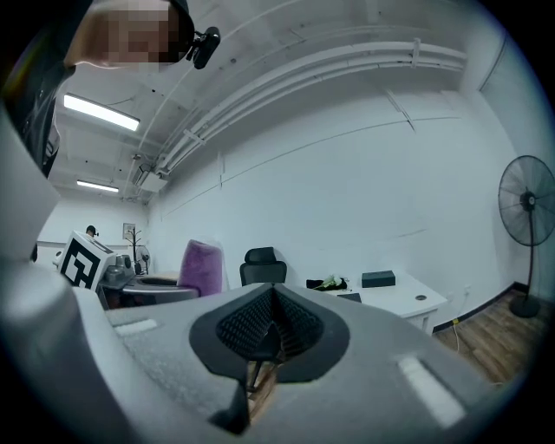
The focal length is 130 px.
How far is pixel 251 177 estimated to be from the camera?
1.602 meters

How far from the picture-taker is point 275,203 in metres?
1.416

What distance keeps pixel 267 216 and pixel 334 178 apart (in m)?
0.796

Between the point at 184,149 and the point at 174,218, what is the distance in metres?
1.592

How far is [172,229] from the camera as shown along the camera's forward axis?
258.2cm

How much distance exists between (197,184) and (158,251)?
2.701 m

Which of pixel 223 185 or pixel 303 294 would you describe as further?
pixel 223 185

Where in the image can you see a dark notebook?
(350, 297)

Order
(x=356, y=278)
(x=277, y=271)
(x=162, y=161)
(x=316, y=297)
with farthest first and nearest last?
(x=162, y=161), (x=277, y=271), (x=356, y=278), (x=316, y=297)

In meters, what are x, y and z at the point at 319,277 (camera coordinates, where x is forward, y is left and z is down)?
(1.142, -0.410, 0.534)

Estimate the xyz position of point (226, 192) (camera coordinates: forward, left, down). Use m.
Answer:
(1.780, 0.699, -0.390)

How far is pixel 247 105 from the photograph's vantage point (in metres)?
1.209

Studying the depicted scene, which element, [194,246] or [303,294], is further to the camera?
[194,246]

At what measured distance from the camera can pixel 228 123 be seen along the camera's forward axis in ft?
4.609

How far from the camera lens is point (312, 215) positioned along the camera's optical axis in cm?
122.3

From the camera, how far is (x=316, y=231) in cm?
119.4

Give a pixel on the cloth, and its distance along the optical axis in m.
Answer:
(200, 267), 0.165 m

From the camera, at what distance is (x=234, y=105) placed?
4.033ft

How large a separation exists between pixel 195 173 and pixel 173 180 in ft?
3.747
